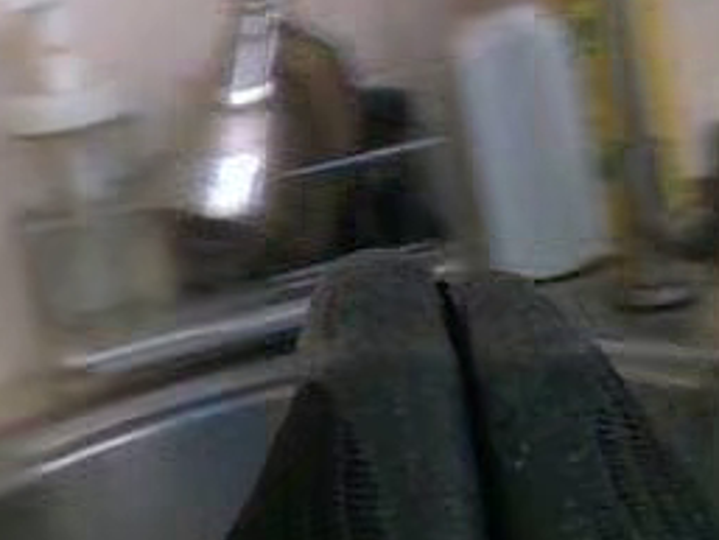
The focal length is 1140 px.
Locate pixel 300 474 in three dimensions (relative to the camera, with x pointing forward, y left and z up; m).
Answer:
(0.069, 0.003, -0.012)

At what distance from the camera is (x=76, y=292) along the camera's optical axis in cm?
51.0

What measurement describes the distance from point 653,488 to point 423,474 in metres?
0.01

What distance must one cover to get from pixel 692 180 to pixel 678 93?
0.05m

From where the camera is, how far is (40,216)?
50.8 cm

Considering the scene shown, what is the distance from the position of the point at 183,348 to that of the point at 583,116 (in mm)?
209

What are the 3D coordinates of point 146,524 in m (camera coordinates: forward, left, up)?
(0.474, 0.084, -0.100)

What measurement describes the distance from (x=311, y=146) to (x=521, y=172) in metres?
0.10

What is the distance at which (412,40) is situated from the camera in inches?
22.69

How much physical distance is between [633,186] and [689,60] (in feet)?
0.46

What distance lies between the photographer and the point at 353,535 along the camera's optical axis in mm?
63

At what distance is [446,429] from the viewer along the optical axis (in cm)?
7.0

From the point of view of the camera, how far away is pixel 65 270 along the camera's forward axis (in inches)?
19.99

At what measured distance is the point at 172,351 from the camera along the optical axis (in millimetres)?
499

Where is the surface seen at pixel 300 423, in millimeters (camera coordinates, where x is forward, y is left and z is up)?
(75, 4, -10)

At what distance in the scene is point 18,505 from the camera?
450 millimetres

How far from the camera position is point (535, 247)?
54.1 centimetres
